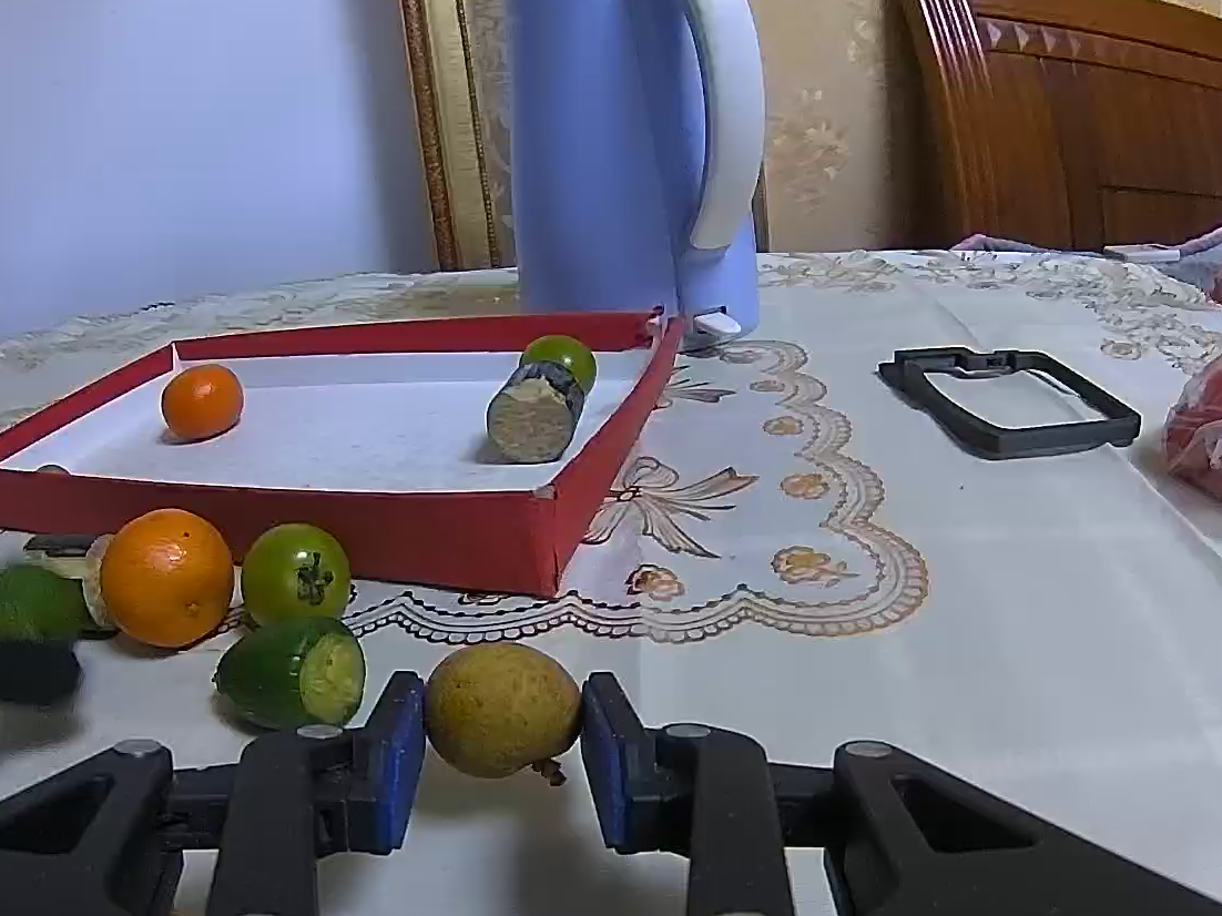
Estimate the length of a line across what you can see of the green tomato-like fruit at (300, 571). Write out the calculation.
True size ~ 3.3 cm
Opposite edges: (241, 579), (350, 566)
Apparent size = sqrt((350 - 241)**2 + (579 - 566)**2) = 110 px
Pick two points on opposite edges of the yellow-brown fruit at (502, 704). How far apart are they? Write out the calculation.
True size ~ 2.3 cm
Opposite edges: (496, 779), (508, 643)
Apparent size = sqrt((508 - 496)**2 + (779 - 643)**2) = 137 px
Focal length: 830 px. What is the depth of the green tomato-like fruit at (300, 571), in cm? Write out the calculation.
Depth = focal length * true size / apparent size = 830 * 3.3 / 110 = 24.9 cm
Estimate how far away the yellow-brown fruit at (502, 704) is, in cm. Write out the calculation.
Depth = focal length * true size / apparent size = 830 * 2.3 / 137 = 13.9 cm
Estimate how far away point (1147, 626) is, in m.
0.18
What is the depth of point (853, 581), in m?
0.23
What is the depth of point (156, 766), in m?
0.08
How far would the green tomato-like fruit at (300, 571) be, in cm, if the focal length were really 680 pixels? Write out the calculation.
Depth = focal length * true size / apparent size = 680 * 3.3 / 110 = 20.4 cm
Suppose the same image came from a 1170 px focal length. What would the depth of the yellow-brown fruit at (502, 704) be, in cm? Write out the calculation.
Depth = focal length * true size / apparent size = 1170 * 2.3 / 137 = 19.6 cm
